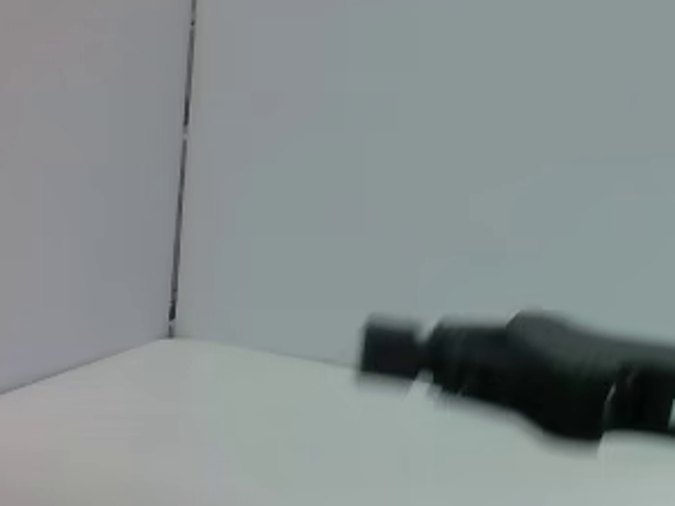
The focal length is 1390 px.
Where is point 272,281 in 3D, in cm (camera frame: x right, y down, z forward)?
(-4.4, 2.0, 95.7)

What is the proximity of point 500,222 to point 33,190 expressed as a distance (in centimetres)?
29.6

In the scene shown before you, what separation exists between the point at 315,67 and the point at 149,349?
0.21 metres

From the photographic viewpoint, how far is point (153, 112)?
908mm

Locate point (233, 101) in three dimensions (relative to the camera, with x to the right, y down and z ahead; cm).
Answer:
(-6.9, -10.1, 95.2)

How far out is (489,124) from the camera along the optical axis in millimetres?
899

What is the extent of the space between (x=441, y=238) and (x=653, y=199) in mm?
141

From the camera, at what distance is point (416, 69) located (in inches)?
35.79

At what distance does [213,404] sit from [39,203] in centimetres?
14.8

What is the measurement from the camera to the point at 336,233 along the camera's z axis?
3.083ft

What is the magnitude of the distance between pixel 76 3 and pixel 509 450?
13.68 inches

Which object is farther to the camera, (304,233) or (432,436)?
(304,233)

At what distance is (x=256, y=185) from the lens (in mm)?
955

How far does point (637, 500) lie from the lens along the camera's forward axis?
27.39 inches

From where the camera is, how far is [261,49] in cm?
94.1

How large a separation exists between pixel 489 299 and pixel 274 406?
0.18m

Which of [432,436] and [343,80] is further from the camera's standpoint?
[343,80]

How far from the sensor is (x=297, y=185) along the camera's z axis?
3.100 ft

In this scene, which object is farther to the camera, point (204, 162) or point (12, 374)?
point (204, 162)

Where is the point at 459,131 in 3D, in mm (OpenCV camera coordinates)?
(79, -79, 906)

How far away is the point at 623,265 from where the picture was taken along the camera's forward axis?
885mm
